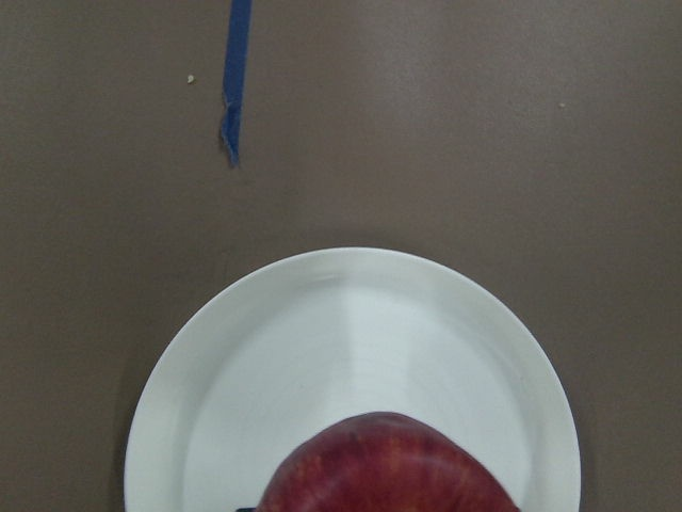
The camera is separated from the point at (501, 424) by 0.221 m.
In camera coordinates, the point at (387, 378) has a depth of 0.221 m.
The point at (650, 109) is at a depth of 0.251 m.
